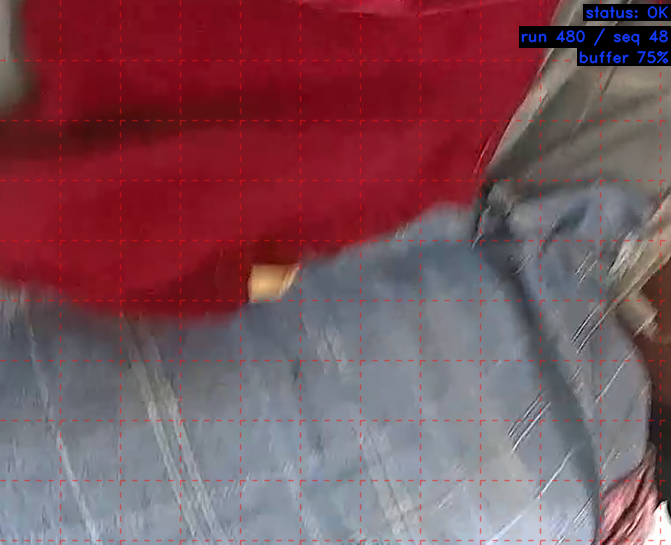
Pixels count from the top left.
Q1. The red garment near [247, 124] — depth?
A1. Around 27.2 centimetres.

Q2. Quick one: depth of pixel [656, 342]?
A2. Approximately 74.0 centimetres.

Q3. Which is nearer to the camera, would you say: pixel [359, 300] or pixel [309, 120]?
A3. The nearer one is pixel [309, 120].

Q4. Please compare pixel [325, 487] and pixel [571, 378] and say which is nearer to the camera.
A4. Should be pixel [325, 487].

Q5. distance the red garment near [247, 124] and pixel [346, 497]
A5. I get 30.3 centimetres.

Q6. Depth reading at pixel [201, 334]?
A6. Roughly 40.1 centimetres from the viewpoint.

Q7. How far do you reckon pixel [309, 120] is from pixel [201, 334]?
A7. Approximately 19.1 centimetres.

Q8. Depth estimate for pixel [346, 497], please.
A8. Approximately 42.0 centimetres.

